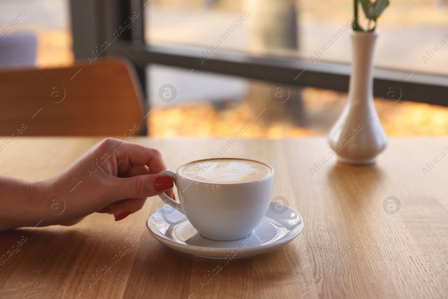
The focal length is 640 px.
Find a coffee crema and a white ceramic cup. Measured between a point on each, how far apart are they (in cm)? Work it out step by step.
Coffee crema: at (225, 171), depth: about 63.1 cm
White ceramic cup: at (222, 204), depth: about 59.4 cm
Difference across the image: about 3.0 cm
Depth difference = 63.1 - 59.4 = 3.7 cm
Straight-line distance = sqrt(difference across the image^2 + depth difference^2) = sqrt(3.0^2 + 3.7^2) = 4.8 cm
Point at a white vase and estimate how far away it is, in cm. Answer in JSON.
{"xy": [359, 109], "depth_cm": 89.7}
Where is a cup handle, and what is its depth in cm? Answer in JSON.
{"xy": [165, 195], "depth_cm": 65.7}
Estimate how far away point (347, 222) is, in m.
0.68
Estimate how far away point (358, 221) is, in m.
0.68
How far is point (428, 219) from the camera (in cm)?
68.4
